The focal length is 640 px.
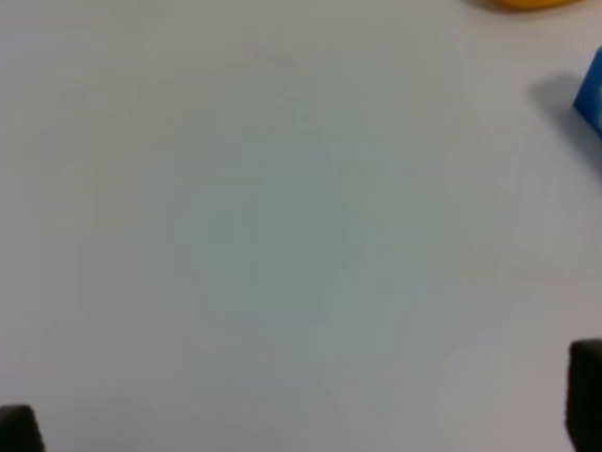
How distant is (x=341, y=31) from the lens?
568 mm

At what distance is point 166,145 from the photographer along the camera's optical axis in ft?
1.612

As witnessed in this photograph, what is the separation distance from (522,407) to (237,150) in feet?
0.871

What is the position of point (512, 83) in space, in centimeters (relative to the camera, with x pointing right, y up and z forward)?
(17.2, 11.6, 52.1)

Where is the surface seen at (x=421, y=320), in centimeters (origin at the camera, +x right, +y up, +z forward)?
(7.5, -5.8, 39.6)

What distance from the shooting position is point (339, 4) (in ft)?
1.942

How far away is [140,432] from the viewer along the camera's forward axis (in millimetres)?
360

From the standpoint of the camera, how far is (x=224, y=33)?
1.875 ft

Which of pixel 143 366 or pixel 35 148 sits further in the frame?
pixel 35 148

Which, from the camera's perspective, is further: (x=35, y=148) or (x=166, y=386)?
(x=35, y=148)

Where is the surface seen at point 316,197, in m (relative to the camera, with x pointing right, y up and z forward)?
(0.011, 0.021, 0.457)

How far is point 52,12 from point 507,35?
413mm

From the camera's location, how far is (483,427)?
35.7 centimetres

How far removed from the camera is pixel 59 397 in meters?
0.373

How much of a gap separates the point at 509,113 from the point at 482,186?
0.266ft

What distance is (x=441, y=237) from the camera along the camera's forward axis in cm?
43.3

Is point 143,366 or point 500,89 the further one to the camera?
point 500,89

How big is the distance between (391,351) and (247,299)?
0.316 ft

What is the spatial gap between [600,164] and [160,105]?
0.339 meters

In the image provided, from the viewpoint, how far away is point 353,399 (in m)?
0.367

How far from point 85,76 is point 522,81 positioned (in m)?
0.362
